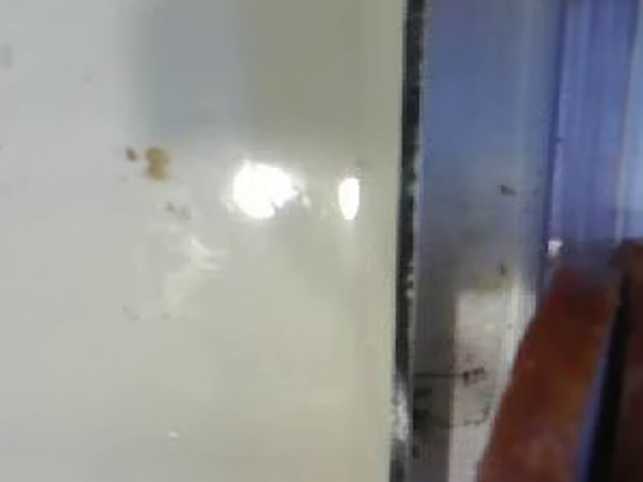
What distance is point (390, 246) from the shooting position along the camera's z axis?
0.172 m

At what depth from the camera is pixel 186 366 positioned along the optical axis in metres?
0.186

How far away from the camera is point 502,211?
0.556 feet

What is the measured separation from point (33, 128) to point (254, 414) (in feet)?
0.195

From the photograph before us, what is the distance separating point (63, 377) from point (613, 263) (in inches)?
4.01

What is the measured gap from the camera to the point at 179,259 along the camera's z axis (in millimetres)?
179

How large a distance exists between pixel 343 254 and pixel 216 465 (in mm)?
48

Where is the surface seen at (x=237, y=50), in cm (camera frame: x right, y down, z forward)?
(-1.2, -2.9, 16.5)

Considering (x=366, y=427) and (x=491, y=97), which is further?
(x=366, y=427)

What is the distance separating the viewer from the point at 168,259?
7.05 inches

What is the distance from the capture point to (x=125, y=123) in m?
0.172

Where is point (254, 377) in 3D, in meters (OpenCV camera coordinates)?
(-0.011, 0.024, 0.185)

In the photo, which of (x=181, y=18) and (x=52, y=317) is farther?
(x=52, y=317)

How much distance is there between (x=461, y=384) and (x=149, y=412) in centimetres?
5.5

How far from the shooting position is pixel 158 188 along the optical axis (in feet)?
0.574

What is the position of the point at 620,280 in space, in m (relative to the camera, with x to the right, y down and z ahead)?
(0.037, 0.005, 0.126)

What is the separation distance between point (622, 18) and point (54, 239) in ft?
0.321

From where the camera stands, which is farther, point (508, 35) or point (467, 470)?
point (467, 470)

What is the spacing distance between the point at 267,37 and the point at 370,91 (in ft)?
0.057

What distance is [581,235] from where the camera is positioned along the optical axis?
16.9cm

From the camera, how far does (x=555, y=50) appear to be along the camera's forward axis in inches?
6.27
